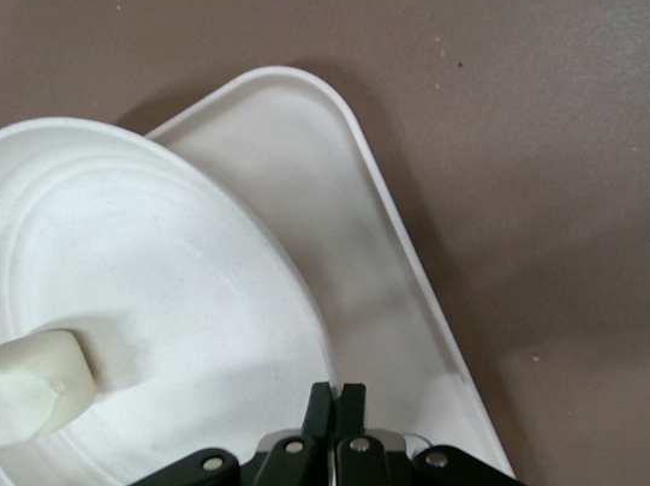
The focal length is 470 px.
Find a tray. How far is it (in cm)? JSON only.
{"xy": [343, 226], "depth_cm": 18.3}
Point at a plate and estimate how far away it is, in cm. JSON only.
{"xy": [162, 262], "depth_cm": 17.4}
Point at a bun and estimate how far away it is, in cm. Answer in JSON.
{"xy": [29, 385], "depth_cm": 18.0}
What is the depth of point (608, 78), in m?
0.150
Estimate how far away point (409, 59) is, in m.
0.166
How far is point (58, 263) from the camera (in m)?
0.183
